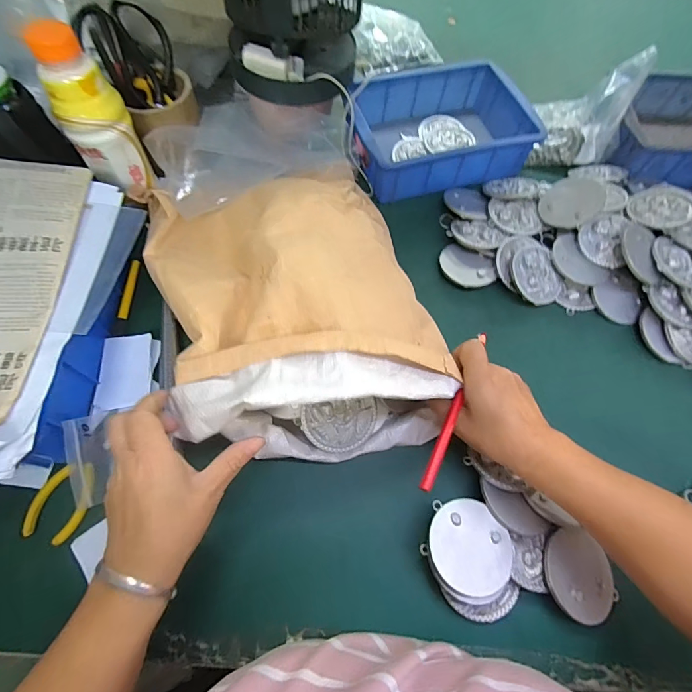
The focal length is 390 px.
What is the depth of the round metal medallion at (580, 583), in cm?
34.1
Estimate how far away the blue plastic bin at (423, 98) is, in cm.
55.8
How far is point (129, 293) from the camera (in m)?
0.451
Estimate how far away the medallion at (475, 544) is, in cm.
33.6
